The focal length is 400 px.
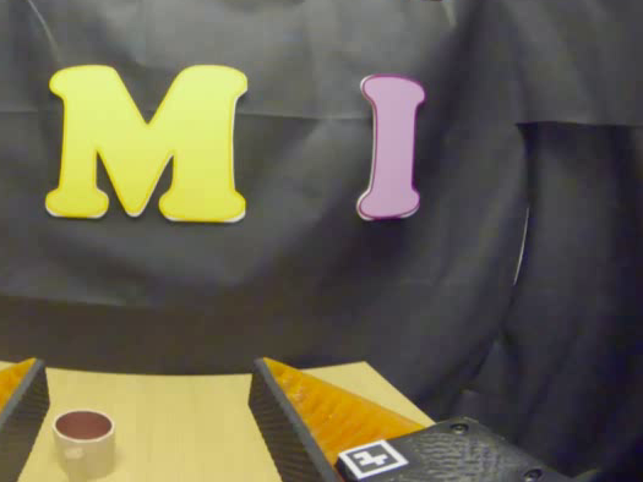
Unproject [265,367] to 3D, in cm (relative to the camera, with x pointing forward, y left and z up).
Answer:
(15.1, 1.9, -5.7)

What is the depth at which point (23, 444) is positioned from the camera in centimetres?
8.5

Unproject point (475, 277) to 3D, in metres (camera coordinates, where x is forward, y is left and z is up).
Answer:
(0.958, -0.410, -0.110)

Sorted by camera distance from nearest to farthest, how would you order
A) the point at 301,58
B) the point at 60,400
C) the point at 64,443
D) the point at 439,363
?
the point at 64,443 < the point at 60,400 < the point at 301,58 < the point at 439,363

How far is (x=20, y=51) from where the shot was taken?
481 millimetres

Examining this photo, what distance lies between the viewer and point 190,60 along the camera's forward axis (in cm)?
61.1

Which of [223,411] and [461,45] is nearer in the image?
[223,411]

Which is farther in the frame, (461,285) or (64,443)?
(461,285)

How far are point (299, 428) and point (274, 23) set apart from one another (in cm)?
78.4

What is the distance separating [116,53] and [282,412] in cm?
70.7

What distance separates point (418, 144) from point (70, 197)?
705 mm

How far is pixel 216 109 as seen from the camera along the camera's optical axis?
634mm

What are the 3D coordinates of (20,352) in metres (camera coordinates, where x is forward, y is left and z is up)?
(0.558, 0.535, -0.270)

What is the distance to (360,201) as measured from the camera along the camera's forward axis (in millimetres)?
775

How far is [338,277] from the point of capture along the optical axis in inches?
31.14

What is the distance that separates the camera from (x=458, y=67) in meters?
0.856

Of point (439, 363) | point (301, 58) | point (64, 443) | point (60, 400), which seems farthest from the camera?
point (439, 363)

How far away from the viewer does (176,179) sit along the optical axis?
2.044ft

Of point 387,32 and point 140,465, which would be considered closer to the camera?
point 140,465

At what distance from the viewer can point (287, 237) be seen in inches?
28.27

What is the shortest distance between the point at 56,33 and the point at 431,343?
1.131 m

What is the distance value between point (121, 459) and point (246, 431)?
202 millimetres

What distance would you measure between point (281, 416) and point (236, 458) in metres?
0.474
